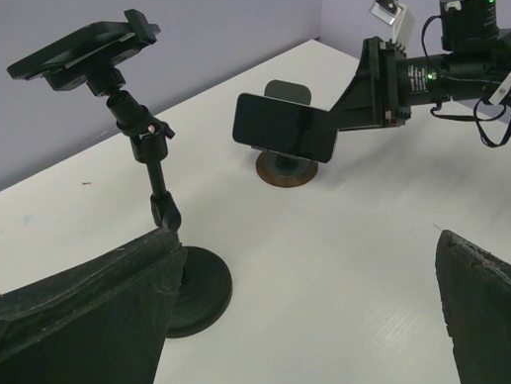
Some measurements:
In which direction, left or right, would the black stand at (79, 59) travel across the frame if it were taken away from the middle?
[a] left [b] right
-> a
To turn away from the black stand at (79, 59), should the wrist camera pan left or right?
[a] left [b] right
-> b
If the gripper moved sideways into the phone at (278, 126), which side of the gripper, left or right, would lead into the contact, as the camera sees it?
[a] right [b] left
-> b
If this photo were flipped horizontally, would the phone appear on the right or left side of the gripper?
[a] left [b] right
-> b
